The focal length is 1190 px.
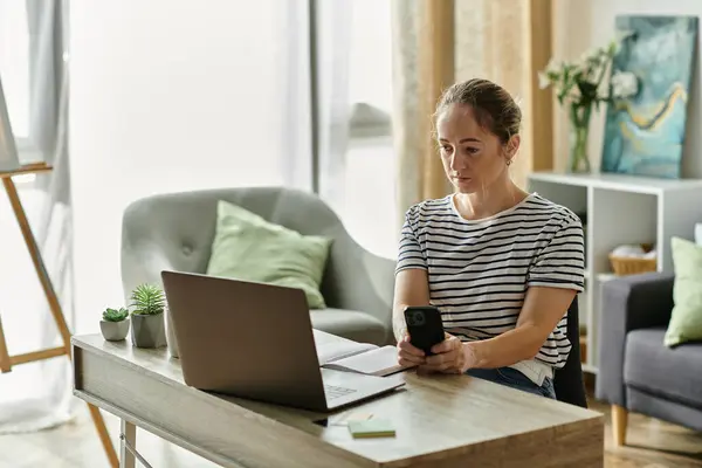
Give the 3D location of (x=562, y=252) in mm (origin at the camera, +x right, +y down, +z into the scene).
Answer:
(420, 36, 2363)

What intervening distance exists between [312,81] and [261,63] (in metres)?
0.25

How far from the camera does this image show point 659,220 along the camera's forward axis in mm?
4082

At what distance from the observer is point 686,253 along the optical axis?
3768mm

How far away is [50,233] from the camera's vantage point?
13.1 ft

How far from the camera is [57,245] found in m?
4.01

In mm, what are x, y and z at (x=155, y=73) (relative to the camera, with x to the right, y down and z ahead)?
(-696, -571, 4215)

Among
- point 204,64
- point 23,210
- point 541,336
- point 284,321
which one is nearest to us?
point 284,321

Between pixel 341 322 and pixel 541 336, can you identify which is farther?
pixel 341 322

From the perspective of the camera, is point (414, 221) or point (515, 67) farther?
point (515, 67)

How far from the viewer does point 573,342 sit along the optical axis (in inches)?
96.1

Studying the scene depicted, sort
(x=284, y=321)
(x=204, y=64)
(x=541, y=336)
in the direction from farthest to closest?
(x=204, y=64), (x=541, y=336), (x=284, y=321)

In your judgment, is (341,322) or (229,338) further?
(341,322)

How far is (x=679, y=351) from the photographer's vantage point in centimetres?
354

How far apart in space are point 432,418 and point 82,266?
251cm

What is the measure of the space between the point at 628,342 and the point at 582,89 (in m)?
1.21

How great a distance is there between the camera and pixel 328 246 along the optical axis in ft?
13.2

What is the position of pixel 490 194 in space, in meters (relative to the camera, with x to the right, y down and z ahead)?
(0.29, -0.08, 2.47)

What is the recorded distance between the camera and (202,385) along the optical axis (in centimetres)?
209

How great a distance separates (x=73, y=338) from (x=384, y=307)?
4.67 ft

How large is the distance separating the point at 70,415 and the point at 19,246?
0.61 m

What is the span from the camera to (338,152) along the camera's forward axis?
463cm

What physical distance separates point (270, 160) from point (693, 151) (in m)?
1.59
